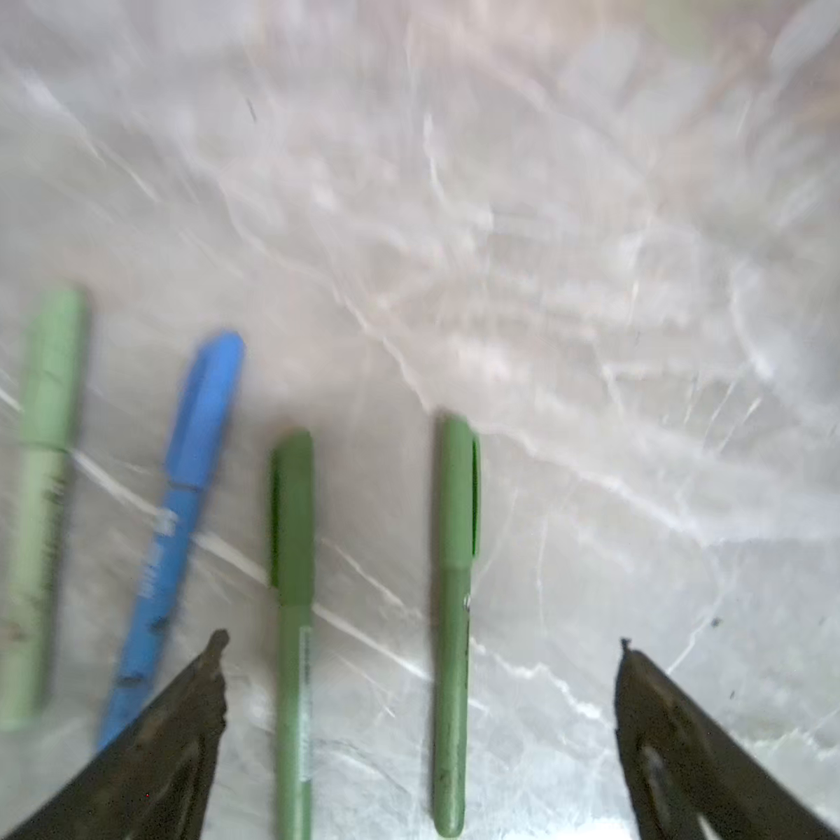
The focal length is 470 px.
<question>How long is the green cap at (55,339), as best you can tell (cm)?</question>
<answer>Around 5.7 centimetres long.</answer>
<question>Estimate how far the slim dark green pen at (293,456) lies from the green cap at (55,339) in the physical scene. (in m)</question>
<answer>approx 0.095 metres</answer>
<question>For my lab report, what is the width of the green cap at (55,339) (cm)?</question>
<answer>Around 1.9 centimetres across.</answer>
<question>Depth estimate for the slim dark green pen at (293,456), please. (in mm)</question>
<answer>Maybe 179 millimetres.</answer>
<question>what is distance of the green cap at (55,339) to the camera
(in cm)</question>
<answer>The green cap at (55,339) sits about 17.2 centimetres away.</answer>
